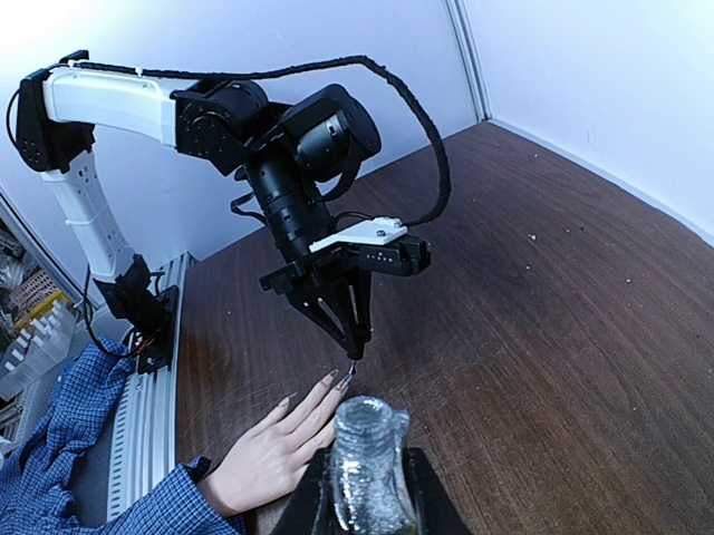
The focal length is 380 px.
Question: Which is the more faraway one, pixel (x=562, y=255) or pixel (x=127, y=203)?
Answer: pixel (x=127, y=203)

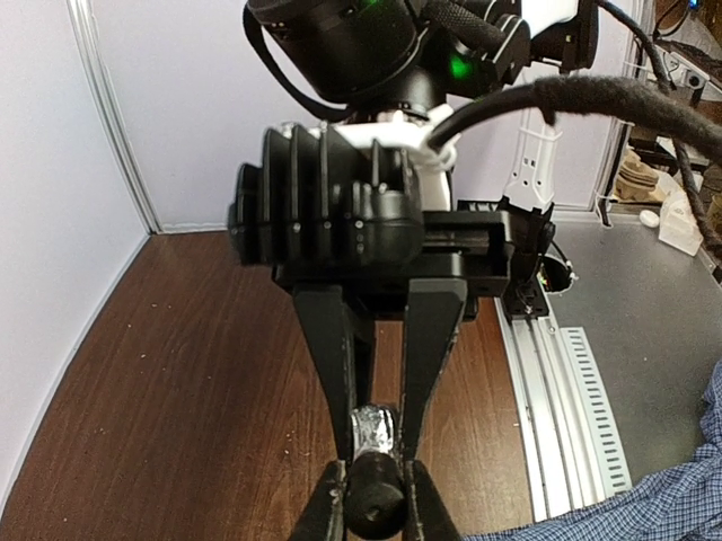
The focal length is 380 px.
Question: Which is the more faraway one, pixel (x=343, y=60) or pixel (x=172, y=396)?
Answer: pixel (x=172, y=396)

